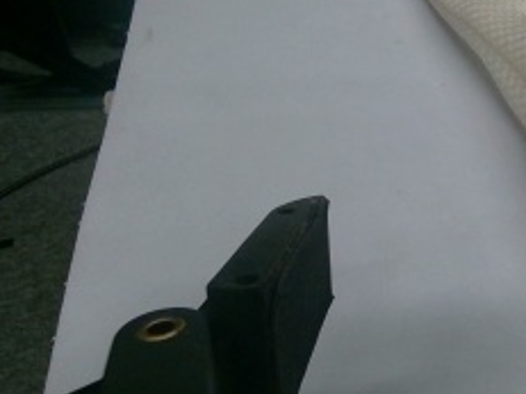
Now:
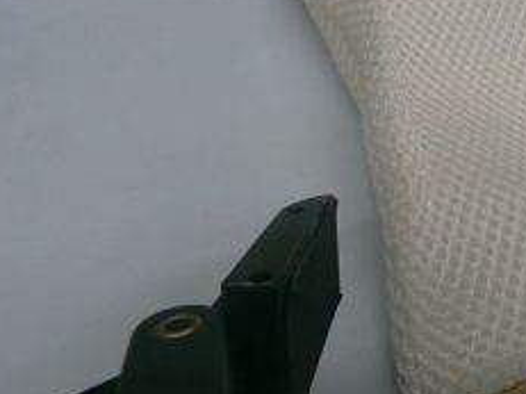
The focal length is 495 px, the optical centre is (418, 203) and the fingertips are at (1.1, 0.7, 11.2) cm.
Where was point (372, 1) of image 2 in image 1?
out of view
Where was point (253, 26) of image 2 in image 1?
[424, 63]
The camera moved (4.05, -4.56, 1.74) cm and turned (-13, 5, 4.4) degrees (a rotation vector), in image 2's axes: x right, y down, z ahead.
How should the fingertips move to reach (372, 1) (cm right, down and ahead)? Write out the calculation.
Same point in image 1: out of view, so can't triangulate
Depth by eye ≈ 19.3 cm
Right of the camera = (x − centre x) × depth / focal length = (372 − 418) × 19.3 / 495 = -1.8 cm
Down from the camera = (y − centre y) × depth / focal length = (1 − 203) × 19.3 / 495 = -7.9 cm
Offset = (right, down, depth) − fingertips = (-1.8, -7.9, 19.3) − (1.1, 0.7, 11.2) = (-2.9, -8.6, 8.1) cm
Would the fingertips close on that exact spot? no
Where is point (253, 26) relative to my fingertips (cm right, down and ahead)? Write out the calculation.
Same point in image 1: (424, 63)
Lens distortion: small
Corrected for the turn = (424, 63) rotated by (13, -5, -4.4) degrees = (363, -68)
Parallax in x = 363 − 253 = 110 px
Pixels from centre = 363 − 418 = -55 px
Depth = (focal length × move right − pixels from centre × move ahead) / parallax = (495 × 4.05 − (-55) × 1.74) / 110 = (2004.75 − (-95.7)) / 110 = 2100.45 / 110 = 19.1 cm
Right of the camera = (x − centre x) × depth / focal length = (253 − 418) × 19.1 / 495 = -6.4 cm
Down from the camera = (y − centre y) × depth / focal length = (26 − 203) × 19.1 / 495 = -6.8 cm
Offset = (right, down, depth) − fingertips = (-6.4, -6.8, 19.1) − (1.1, 0.7, 11.2) = (-7.5, -7.5, 7.9) cm
Would the fingertips close on that exact spot? no
